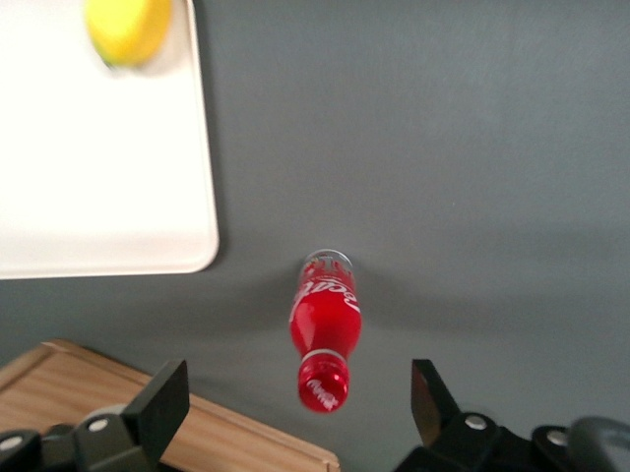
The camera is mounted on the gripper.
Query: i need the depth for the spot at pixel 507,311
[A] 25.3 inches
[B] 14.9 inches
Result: B
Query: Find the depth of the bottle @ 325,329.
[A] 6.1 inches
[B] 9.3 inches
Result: B
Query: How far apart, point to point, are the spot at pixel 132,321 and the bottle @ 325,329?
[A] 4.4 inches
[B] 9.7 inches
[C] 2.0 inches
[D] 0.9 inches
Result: B
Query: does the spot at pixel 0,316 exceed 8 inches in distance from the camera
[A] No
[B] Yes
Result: B
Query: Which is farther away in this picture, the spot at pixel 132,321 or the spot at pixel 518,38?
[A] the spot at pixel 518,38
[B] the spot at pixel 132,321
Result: B
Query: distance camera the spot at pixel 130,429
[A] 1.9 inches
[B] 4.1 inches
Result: B
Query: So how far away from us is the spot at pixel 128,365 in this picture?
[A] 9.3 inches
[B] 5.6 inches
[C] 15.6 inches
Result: C
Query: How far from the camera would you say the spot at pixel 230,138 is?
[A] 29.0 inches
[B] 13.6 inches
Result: B
